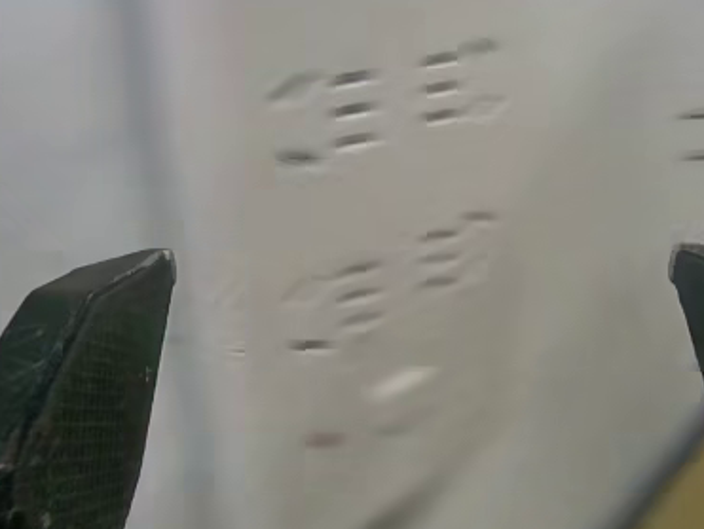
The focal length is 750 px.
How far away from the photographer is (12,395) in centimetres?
6.6

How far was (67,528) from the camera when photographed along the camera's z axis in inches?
2.73

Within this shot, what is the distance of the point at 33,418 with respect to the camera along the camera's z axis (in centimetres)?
6.4

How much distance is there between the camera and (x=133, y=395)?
8.7 cm

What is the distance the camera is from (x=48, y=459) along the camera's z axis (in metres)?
0.066

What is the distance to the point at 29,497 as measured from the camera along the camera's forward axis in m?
0.063
